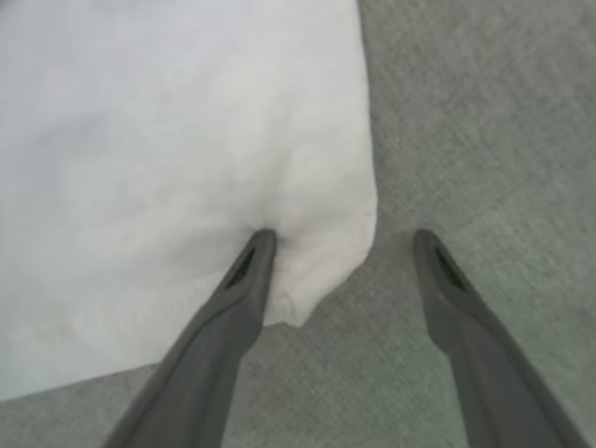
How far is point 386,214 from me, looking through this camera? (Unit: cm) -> Looks like 8.6 cm.
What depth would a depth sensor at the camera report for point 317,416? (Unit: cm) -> It's about 10.6 cm away.
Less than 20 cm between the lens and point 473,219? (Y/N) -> Y.
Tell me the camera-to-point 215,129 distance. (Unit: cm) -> 8.9 cm, roughly.
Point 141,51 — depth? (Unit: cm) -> Approximately 8.3 cm.
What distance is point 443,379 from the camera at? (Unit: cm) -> 9.8 cm from the camera.
